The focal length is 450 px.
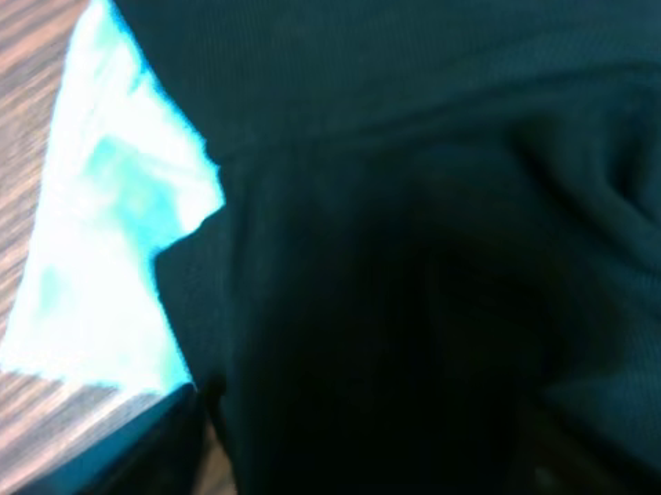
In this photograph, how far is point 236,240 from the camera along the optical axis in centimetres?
10.7

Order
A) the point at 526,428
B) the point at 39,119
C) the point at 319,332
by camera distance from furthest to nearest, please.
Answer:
1. the point at 39,119
2. the point at 319,332
3. the point at 526,428

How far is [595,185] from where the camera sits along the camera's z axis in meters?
0.097

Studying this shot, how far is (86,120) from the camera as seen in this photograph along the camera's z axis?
11.2cm

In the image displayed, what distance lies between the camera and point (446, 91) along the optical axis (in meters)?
0.102

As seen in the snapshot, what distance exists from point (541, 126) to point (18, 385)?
0.145 meters

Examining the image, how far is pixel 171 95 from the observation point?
112mm

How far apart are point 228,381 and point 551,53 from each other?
105mm

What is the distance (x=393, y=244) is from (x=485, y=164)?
0.029 metres

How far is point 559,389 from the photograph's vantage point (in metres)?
0.096

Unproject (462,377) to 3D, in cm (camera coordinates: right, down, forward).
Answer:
(3.0, 2.9, 10.0)

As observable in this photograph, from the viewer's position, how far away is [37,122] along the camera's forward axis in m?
0.127

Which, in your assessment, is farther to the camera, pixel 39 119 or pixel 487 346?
pixel 39 119

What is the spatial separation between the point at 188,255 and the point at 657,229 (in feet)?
0.352

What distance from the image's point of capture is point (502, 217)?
0.101 m

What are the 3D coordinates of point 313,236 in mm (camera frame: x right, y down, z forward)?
(-4, -3, 105)

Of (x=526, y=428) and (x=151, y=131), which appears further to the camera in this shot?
(x=151, y=131)

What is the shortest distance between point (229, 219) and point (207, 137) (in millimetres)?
21

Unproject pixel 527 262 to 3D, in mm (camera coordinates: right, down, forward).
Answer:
(45, 3, 100)

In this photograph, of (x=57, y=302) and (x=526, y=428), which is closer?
(x=526, y=428)

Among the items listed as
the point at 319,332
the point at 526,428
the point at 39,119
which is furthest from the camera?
the point at 39,119

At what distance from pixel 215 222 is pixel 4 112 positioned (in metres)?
0.073

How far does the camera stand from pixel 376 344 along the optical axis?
102 mm
